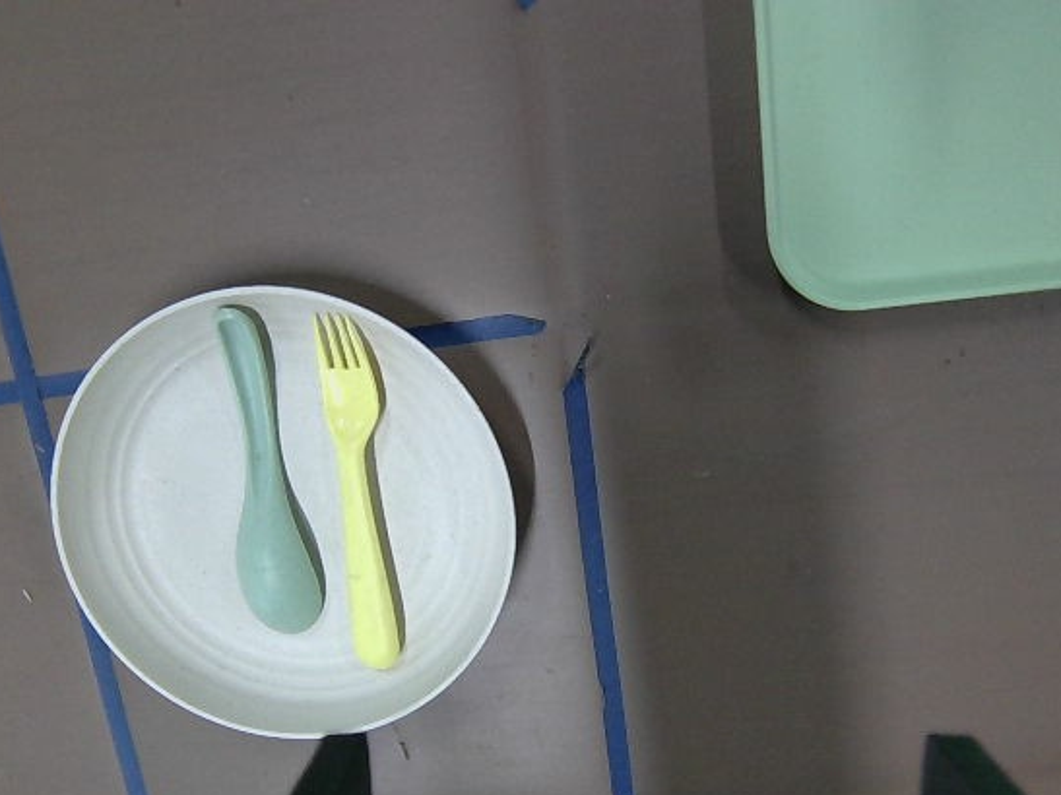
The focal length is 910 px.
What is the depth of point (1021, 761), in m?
0.420
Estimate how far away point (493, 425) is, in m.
0.395
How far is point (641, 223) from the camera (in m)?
0.368
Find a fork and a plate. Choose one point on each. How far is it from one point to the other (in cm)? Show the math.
Fork: at (346, 377), depth ≈ 37.8 cm
Plate: at (148, 474), depth ≈ 40.5 cm
Gap in the image plane ≈ 10.3 cm
Depth gap = 40.5 − 37.8 = 2.7 cm
Distance = √(gap in the image plane² + depth gap²) = √(10.3² + 2.7²) = 10.6 cm
